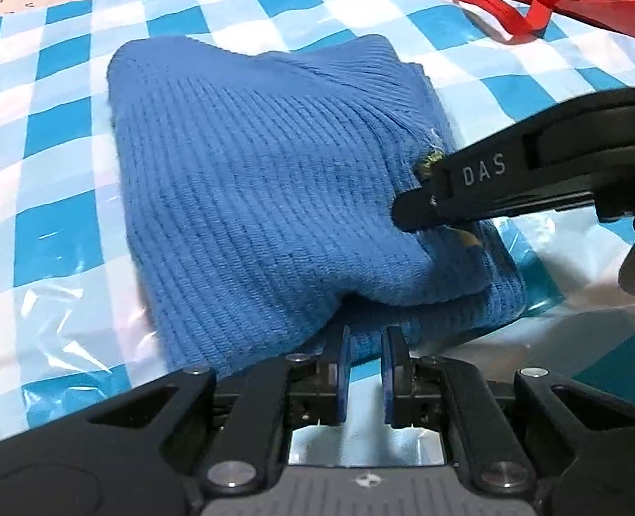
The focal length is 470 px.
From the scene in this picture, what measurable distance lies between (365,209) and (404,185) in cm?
2.7

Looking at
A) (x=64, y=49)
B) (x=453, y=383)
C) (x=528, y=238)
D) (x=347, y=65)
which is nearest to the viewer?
(x=453, y=383)

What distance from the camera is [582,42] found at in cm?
36.9

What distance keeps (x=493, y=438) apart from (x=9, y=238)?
26.6 centimetres

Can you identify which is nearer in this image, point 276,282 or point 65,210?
point 276,282

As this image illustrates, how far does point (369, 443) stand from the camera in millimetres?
172

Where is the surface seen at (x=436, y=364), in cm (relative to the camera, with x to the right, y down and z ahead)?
(2.8, 2.5, 10.5)

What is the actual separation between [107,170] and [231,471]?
9.65 inches

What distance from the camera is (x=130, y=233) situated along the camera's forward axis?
189 millimetres

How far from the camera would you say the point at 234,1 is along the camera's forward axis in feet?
1.324

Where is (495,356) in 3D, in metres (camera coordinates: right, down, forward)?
(0.078, 0.045, 0.192)

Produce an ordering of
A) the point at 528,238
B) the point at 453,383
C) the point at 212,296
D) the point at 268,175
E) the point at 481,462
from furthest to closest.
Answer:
the point at 528,238 → the point at 268,175 → the point at 212,296 → the point at 453,383 → the point at 481,462

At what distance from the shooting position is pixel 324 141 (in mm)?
218

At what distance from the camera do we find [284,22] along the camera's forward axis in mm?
377

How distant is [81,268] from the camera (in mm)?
221

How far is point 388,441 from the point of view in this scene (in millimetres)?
173

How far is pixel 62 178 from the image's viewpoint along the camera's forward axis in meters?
0.259

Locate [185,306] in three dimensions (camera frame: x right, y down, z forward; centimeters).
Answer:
(-5.1, 1.9, 17.4)

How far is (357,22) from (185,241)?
283 millimetres

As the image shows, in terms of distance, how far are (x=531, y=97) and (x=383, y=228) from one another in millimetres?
197

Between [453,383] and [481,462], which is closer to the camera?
[481,462]

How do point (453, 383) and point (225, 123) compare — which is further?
point (225, 123)

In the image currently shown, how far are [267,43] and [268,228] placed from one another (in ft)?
0.784
